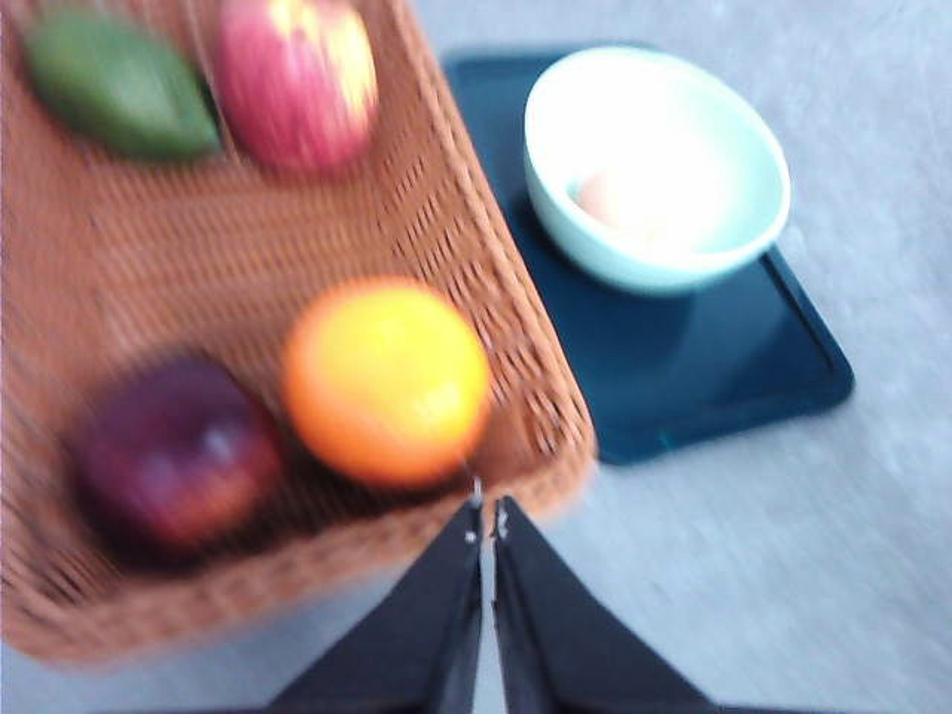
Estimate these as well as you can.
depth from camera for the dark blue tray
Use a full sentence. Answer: The camera is separated from the dark blue tray by 14.4 inches.
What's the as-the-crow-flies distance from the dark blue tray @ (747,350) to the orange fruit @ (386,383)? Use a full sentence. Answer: From the dark blue tray @ (747,350) to the orange fruit @ (386,383) it is 8.6 inches.
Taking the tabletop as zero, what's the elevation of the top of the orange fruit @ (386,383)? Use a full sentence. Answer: Measured up from the tabletop, the highest point of the orange fruit @ (386,383) is at 2.8 inches.
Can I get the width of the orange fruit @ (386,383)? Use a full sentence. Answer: Side to side, the width of the orange fruit @ (386,383) is about 2.9 inches.
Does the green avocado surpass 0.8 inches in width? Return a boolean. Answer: True
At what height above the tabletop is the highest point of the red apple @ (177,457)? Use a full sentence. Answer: The top of the red apple @ (177,457) is 2.7 inches above the tabletop.
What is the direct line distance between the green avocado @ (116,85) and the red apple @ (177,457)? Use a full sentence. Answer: The Euclidean distance from the green avocado @ (116,85) to the red apple @ (177,457) measures 6.7 inches.
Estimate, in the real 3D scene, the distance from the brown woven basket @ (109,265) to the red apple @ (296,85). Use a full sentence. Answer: Measured point to point, the brown woven basket @ (109,265) and the red apple @ (296,85) are 4.4 inches apart.
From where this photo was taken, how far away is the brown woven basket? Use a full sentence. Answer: By my estimate, the brown woven basket is 11.6 inches from the camera.
